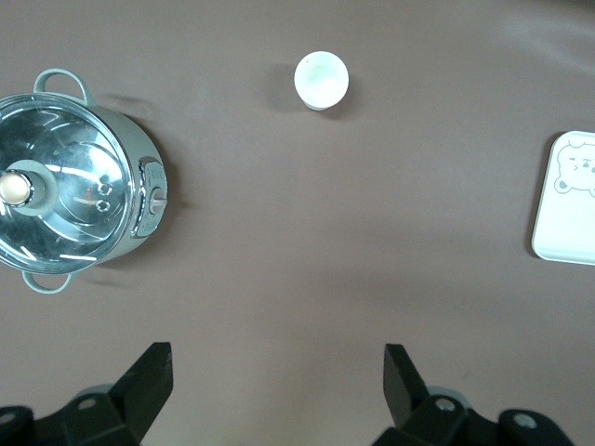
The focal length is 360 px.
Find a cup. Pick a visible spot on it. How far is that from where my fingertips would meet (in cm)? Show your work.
Where the fingertips would meet: pixel (277, 363), depth ≈ 16.4 cm
Cup: pixel (321, 78), depth ≈ 52.1 cm
Ahead = object depth - fingertip depth = 52.1 - 16.4 = 35.7 cm
Right of the fingertips ≈ 4.0 cm
Down from the fingertips ≈ -27.8 cm
Total distance = √(ahead² + right² + down²) = √(35.7² + 4.0² + (-27.8)²) = 45.4 cm
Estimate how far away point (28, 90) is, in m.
0.584
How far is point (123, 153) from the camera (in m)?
0.470
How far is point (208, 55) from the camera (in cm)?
58.0
